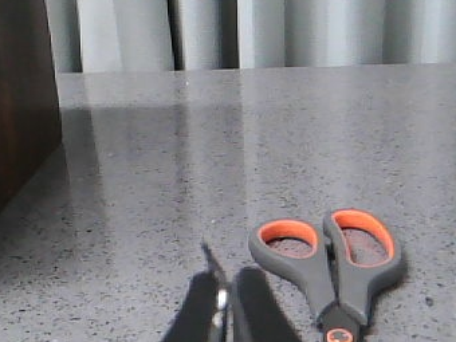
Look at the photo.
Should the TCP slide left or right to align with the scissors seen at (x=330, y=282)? Right.
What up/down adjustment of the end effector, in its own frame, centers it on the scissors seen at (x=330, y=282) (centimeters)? Down: 10 cm.
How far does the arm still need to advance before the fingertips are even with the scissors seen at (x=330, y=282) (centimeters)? 16 cm.
